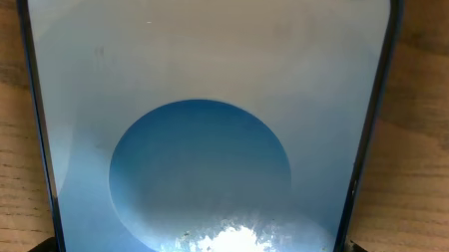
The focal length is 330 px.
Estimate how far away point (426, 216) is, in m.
0.09
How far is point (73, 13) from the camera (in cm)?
6.1
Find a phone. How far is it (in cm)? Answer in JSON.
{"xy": [210, 65], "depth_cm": 6.5}
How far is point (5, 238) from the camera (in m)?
0.09
